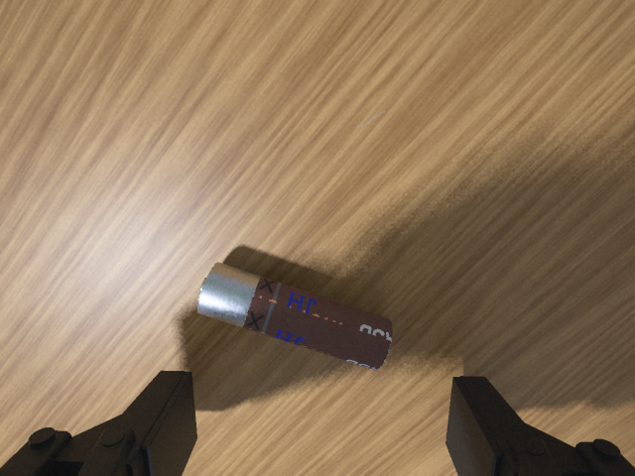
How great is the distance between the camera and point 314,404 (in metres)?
0.119

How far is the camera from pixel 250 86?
9.3 cm

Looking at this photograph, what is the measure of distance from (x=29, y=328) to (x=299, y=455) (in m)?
0.093

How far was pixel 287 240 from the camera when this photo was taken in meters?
0.104

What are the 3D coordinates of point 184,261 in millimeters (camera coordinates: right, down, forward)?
(-38, 7, 107)

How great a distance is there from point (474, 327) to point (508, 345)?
0.039 feet

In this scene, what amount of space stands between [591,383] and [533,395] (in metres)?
0.017

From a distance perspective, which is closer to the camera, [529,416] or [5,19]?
[5,19]

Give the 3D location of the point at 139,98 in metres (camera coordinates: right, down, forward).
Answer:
(-0.045, -0.035, 0.095)

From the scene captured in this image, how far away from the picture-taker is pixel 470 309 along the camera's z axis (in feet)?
0.356

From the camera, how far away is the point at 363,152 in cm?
9.7

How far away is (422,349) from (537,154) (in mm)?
62

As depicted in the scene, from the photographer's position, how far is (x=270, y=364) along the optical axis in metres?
0.115

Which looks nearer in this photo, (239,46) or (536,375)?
(239,46)

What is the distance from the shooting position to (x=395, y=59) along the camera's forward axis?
0.091 meters

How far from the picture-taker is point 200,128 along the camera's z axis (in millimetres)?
96
